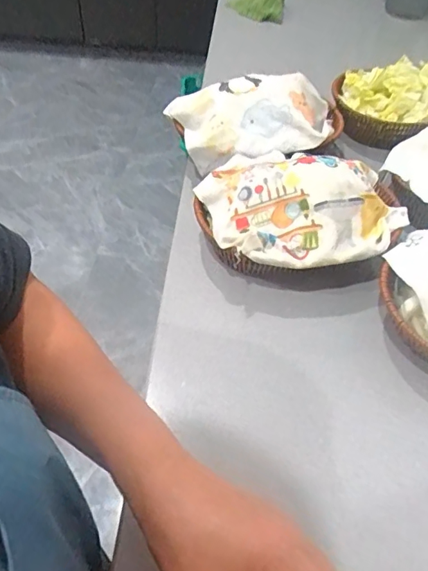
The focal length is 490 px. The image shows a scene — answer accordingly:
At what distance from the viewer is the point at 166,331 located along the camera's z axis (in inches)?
20.14

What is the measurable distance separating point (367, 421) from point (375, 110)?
18.46 inches

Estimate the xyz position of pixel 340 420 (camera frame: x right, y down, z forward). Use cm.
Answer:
(11.5, 12.2, 45.5)

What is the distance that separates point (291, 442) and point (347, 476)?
0.052 metres

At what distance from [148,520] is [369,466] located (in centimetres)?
23.5

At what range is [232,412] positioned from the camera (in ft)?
1.492

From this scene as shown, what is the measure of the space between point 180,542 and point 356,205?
37.2cm

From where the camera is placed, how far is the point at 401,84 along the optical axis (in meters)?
0.716

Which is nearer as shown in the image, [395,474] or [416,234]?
[395,474]

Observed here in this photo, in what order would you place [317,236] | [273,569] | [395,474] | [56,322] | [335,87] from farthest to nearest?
[335,87] > [317,236] > [395,474] > [56,322] > [273,569]

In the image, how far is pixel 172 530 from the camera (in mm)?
260

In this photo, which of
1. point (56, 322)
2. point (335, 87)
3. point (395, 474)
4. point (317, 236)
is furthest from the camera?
point (335, 87)

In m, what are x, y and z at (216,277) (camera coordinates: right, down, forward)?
(0.003, -0.009, 0.544)

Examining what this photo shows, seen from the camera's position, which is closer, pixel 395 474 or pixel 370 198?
pixel 395 474

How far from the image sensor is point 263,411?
456mm

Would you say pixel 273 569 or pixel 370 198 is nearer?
pixel 273 569

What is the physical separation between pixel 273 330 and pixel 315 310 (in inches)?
1.96

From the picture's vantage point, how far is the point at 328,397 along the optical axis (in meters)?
0.469

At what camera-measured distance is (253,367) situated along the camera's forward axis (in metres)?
0.488

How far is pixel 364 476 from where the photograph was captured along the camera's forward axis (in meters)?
0.422

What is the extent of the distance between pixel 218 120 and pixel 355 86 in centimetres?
28.1

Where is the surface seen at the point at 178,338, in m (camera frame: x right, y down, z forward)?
(-0.036, 0.054, 0.505)

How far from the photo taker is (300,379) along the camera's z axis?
480 millimetres
